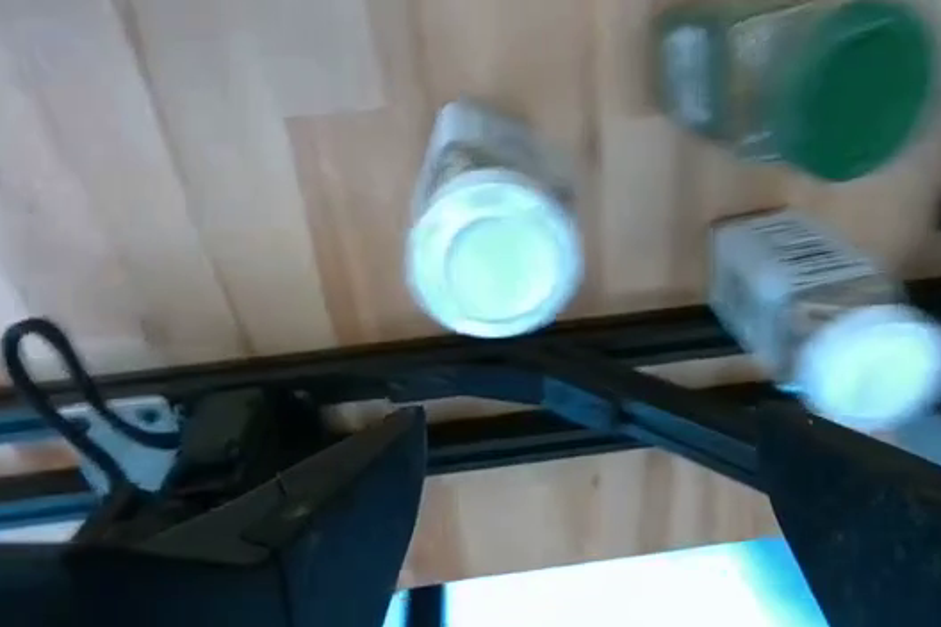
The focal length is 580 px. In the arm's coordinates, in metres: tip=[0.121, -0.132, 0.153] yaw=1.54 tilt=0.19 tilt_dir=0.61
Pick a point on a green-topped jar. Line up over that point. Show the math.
Green-topped jar: pixel (813, 72)
Where the gripper would land: (546, 301)
Gap right in the picture ≈ 0.073 m
Gap up in the picture ≈ 0.055 m
Picture right, in the arm's axes = (cos(yaw), sin(yaw)) = (cos(1.54), sin(1.54)) = (0.031, 1.000)
Picture up, in the arm's axes = (-sin(yaw), cos(yaw)) = (-1.000, 0.031)
Move = gap right · picture right + gap up · picture up = 0.073 · (0.031, 1.000) + 0.055 · (-1.000, 0.031) = (-0.053, 0.075) m
Goal = tip + move = (0.121, -0.132) + (-0.053, 0.075) = (0.068, -0.057) m
Distance to move = √((-0.053)² + 0.075²) = 0.092 m
Already lined up (within 0.02 m)? 0.092 ≥ 0.02, so no
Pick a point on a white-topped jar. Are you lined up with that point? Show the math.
White-topped jar: pixel (490, 259)
Where the gripper would land: (546, 301)
Gap right in the picture ≈ -0.014 m
Gap up in the picture ≈ 0.013 m
Picture right, in the arm's axes = (cos(yaw), sin(yaw)) = (cos(1.54), sin(1.54)) = (0.031, 1.000)
Picture up, in the arm's axes = (-sin(yaw), cos(yaw)) = (-1.000, 0.031)
Move = gap right · picture right + gap up · picture up = -0.014 · (0.031, 1.000) + 0.013 · (-1.000, 0.031) = (-0.013, -0.014) m
Goal = tip + move = (0.121, -0.132) + (-0.013, -0.014) = (0.108, -0.146) m
Distance to move = √((-0.013)² + (-0.014)²) = 0.019 m
Lined up (within 0.02 m)? 0.019 < 0.02, so yes
